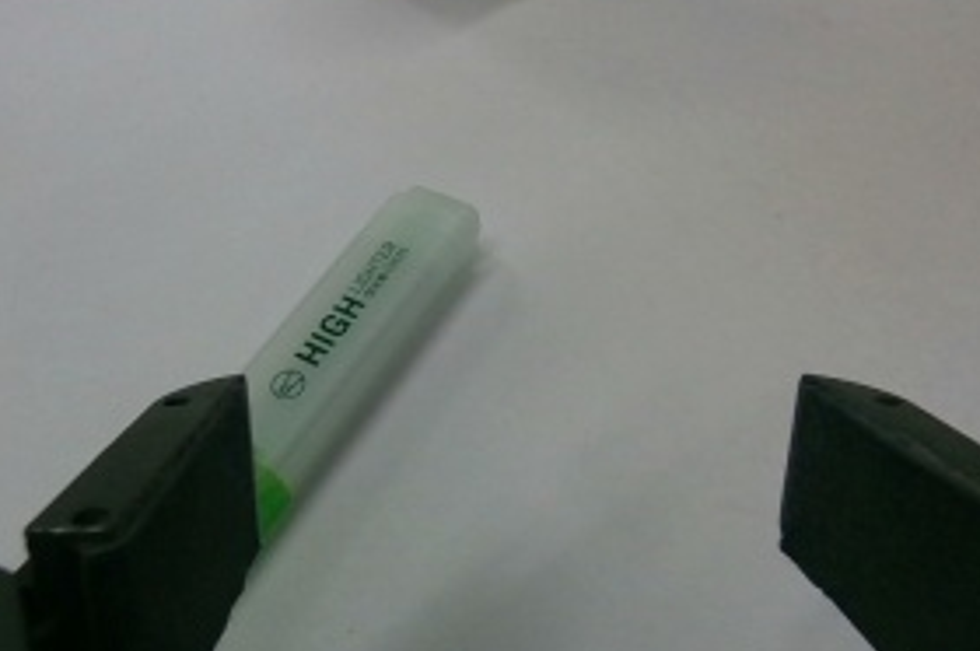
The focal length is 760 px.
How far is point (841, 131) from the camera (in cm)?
22.5
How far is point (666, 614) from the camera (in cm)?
14.4
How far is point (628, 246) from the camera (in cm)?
19.9
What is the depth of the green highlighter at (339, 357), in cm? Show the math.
Actual size ≈ 2.7 cm
Endpoints: (288, 320), (382, 388)
Size in pixels = √((382 − 288)² + (388 − 320)²) = 116 px
Depth = focal length × actual size ÷ size in pixels = 760 × 2.7 ÷ 116 = 17.7 cm
